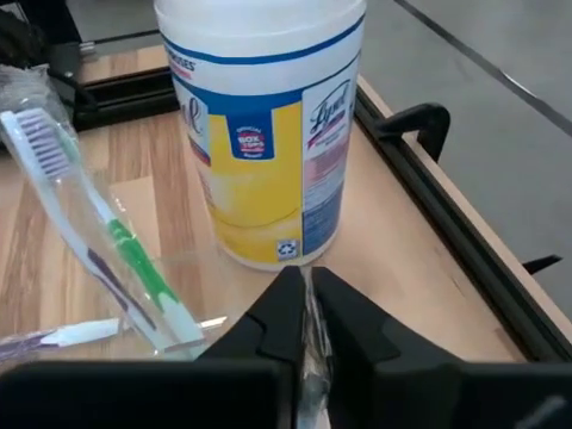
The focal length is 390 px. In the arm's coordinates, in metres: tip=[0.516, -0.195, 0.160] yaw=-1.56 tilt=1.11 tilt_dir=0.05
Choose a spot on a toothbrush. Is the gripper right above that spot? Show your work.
Toothbrush: at (45, 161)
Where the gripper would land: below the image
Offset right in the image ≈ -0.100 m
Offset up in the image ≈ 0.060 m
Image right, in the arm's axes = (cos(yaw), sin(yaw)) = (cos(-1.56), sin(-1.56)) = (0.011, -1.000)
Image up, in the arm's axes = (-sin(yaw), cos(yaw)) = (1.000, 0.011)
Move = offset right * image right + offset up * image up = -0.100 * (0.011, -1.000) + 0.060 * (1.000, 0.011) = (0.059, 0.101) m
Target = tip + move = (0.516, -0.195) + (0.059, 0.101) = (0.575, -0.094) m
Distance to move = sqrt(0.059^2 + 0.101^2) = 0.117 m
Lined up (within 0.02 m)? 0.117 >= 0.02, so no
